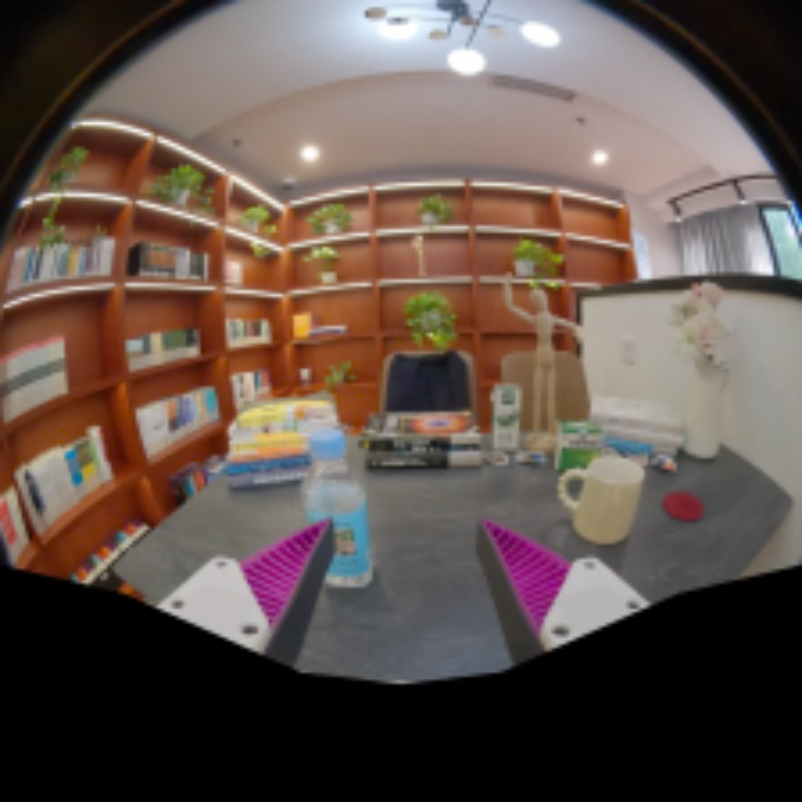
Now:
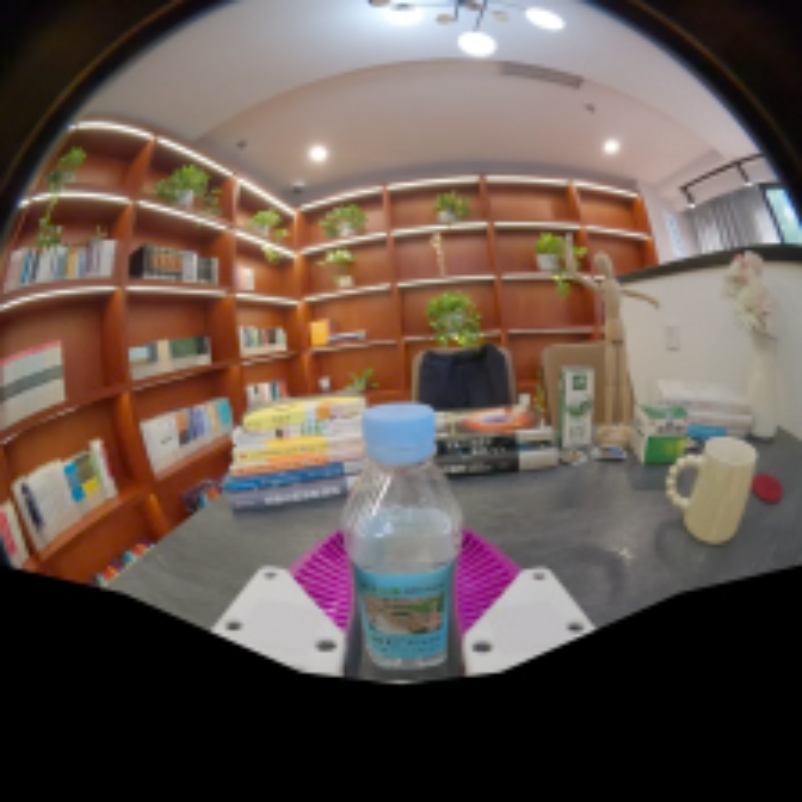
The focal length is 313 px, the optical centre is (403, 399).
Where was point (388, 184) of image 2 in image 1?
[375, 184]
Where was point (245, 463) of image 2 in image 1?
[239, 452]
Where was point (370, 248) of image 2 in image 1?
[354, 246]
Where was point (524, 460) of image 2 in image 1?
[454, 459]
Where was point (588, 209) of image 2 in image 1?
[571, 217]
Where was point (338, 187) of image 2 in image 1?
[327, 186]
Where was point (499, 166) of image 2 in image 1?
[485, 172]
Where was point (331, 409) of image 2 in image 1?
[305, 412]
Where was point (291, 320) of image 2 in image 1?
[276, 312]
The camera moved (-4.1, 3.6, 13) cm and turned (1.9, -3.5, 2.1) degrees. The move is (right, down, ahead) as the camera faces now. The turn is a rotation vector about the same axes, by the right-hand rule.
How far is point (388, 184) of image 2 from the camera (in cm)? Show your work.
Match in image 1: (375, 184)
Lens distortion: too large to triangulate
Depth by eye ≈ 207.1 cm
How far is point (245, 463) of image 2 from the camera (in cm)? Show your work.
Match in image 1: (239, 452)
Lens distortion: too large to triangulate
Depth by eye ≈ 39.2 cm
